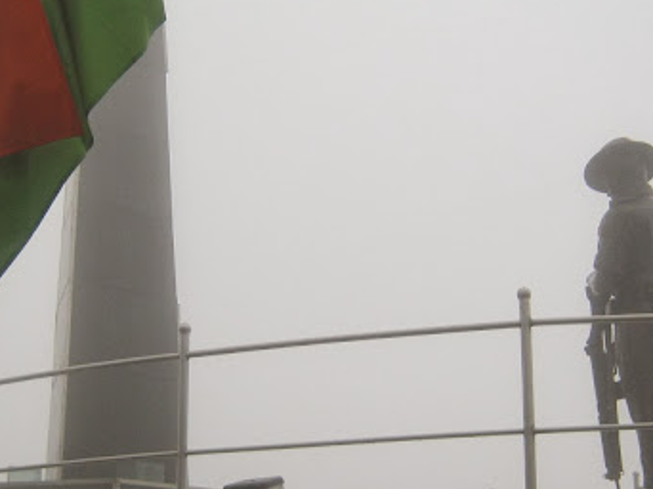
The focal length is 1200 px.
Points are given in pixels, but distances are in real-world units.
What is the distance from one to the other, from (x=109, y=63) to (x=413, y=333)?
3140mm

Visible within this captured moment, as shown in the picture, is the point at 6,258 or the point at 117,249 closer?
the point at 6,258

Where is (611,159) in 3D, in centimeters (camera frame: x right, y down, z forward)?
(179, -53, 768)

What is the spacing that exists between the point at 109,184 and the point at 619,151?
5.32 m

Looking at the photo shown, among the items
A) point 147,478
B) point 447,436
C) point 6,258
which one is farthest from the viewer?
point 147,478

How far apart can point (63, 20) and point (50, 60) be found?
0.28 meters

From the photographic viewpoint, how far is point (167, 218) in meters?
11.6

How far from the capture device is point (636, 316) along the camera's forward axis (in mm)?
6592

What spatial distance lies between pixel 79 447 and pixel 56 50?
658 cm

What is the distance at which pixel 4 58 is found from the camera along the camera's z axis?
408 centimetres

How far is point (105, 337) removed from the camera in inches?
421

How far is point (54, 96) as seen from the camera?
13.2ft

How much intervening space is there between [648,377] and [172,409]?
5.12 m

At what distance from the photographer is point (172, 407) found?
10.9 metres

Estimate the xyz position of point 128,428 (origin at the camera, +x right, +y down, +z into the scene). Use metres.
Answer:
(-1.74, 1.62, 10.42)

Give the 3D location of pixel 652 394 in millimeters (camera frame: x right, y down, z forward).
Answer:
(1899, 878, 7053)

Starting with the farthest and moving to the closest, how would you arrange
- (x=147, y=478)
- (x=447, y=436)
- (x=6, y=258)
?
1. (x=147, y=478)
2. (x=447, y=436)
3. (x=6, y=258)

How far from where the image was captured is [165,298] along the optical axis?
11196mm

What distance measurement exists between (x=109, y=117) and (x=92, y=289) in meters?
1.77

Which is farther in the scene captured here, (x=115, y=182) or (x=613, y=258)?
(x=115, y=182)

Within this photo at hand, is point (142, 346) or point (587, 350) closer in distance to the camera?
point (587, 350)

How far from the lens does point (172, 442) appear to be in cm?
1070

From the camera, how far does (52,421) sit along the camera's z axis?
34.9 feet
